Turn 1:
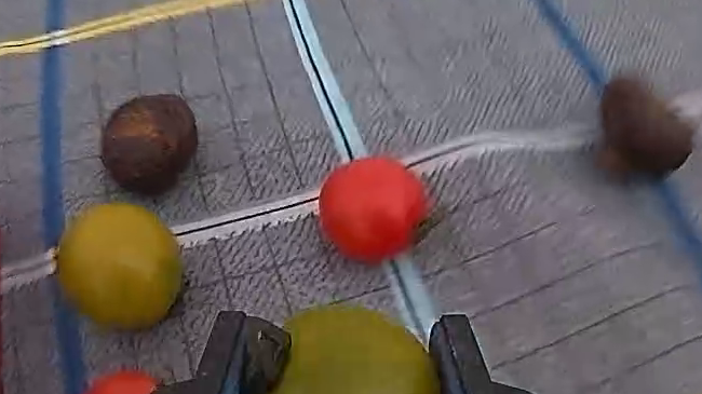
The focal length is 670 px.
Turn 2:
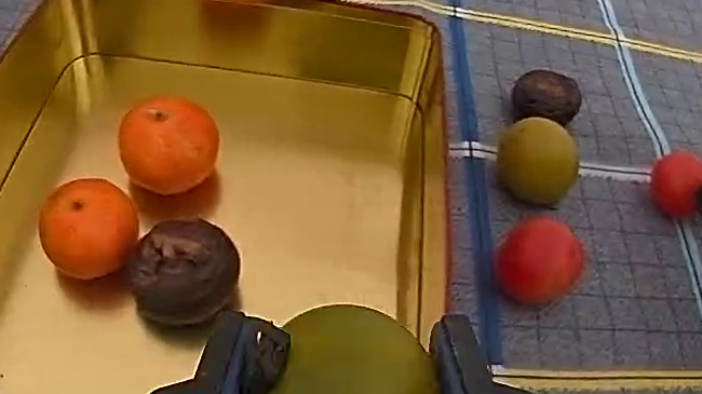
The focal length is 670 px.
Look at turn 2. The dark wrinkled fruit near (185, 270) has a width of 4 cm.
